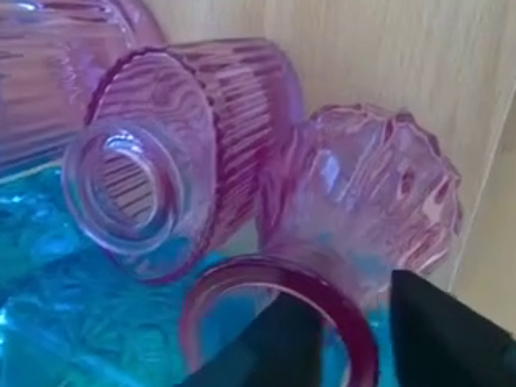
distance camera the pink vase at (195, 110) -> approx. 132 millimeters
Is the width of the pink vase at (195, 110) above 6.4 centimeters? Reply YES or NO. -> NO
